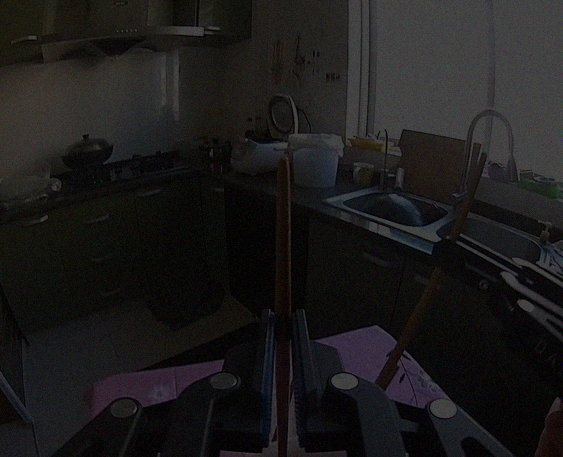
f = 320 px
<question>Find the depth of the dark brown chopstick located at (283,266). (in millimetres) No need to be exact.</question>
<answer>118 mm</answer>
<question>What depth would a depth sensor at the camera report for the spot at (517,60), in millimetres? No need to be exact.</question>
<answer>901 mm</answer>
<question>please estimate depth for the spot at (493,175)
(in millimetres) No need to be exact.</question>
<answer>1035 mm</answer>
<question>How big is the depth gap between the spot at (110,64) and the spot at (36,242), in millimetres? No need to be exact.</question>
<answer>421 mm</answer>
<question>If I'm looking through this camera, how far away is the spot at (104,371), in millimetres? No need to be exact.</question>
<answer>1274 mm</answer>
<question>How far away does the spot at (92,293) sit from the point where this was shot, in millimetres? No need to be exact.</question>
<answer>1520 mm</answer>
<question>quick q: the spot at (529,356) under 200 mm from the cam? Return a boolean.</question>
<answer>true</answer>
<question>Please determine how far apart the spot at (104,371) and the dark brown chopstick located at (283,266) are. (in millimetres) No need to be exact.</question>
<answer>1606 mm</answer>
